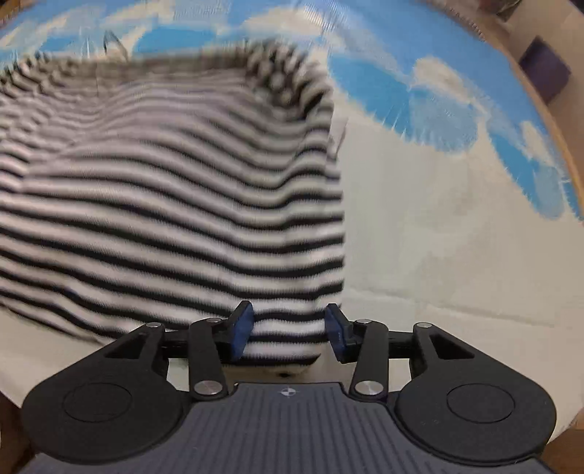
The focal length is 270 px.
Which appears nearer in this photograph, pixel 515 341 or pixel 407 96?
pixel 515 341

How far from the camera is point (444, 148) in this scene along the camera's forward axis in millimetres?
304

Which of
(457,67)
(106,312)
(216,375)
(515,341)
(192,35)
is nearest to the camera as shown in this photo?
(216,375)

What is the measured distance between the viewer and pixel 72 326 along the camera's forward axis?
0.477ft

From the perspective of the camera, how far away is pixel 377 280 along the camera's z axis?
0.223 metres

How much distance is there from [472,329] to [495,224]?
14.7 cm

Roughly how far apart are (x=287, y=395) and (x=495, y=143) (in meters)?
0.501

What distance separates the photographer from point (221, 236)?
0.183m

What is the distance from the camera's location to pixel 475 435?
0.035 meters

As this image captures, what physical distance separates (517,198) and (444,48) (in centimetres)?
41.0

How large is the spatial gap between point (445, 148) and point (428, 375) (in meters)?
0.342

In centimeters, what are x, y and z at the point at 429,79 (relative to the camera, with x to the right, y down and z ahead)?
(24.0, -28.5, 36.3)

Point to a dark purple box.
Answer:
(544, 69)

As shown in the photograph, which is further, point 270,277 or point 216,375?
point 270,277

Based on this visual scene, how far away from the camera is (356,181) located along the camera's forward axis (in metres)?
0.255

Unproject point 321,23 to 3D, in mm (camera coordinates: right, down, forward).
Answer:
(55, -387, 362)

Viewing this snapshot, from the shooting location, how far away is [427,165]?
28.5 centimetres

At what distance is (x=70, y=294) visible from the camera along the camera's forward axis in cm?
14.4
